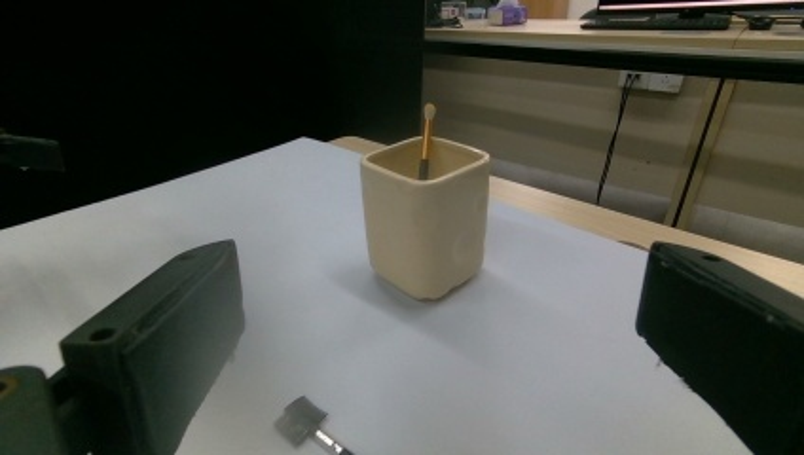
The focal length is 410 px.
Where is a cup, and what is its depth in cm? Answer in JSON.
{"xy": [425, 215], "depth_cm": 29.3}
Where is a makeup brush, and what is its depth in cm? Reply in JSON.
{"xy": [423, 165], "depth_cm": 35.1}
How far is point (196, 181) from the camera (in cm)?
58.6
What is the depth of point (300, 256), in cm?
40.8
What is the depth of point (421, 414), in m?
0.253
